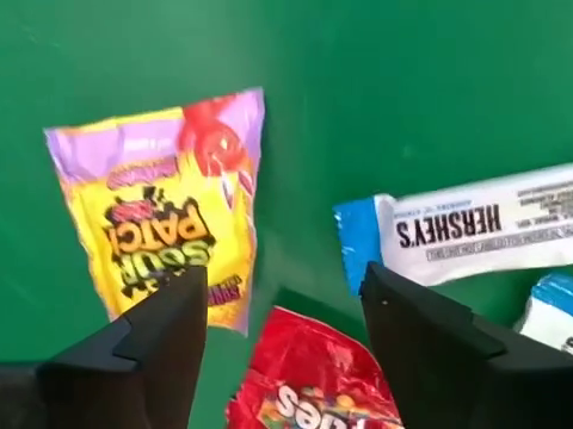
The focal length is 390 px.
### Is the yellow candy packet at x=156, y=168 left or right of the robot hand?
left

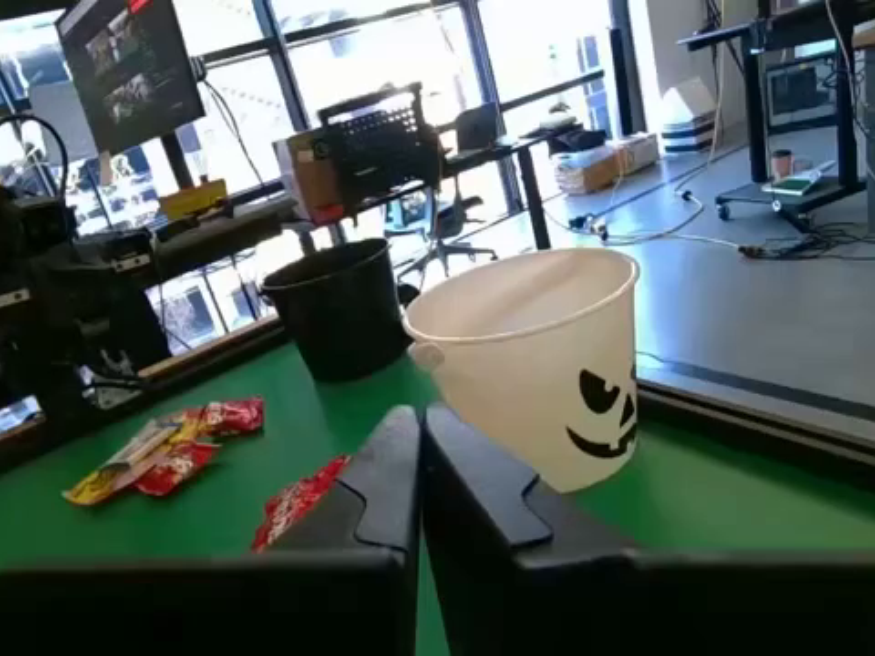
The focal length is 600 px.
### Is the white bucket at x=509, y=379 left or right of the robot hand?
right

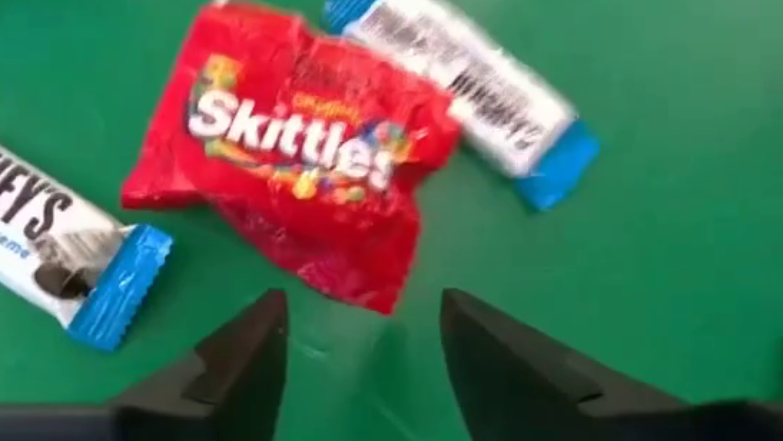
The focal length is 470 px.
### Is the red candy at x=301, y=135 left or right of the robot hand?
left

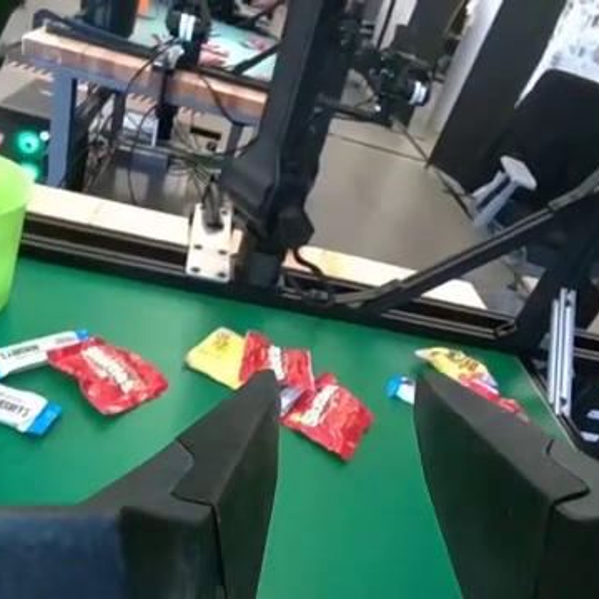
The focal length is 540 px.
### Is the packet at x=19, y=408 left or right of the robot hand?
left

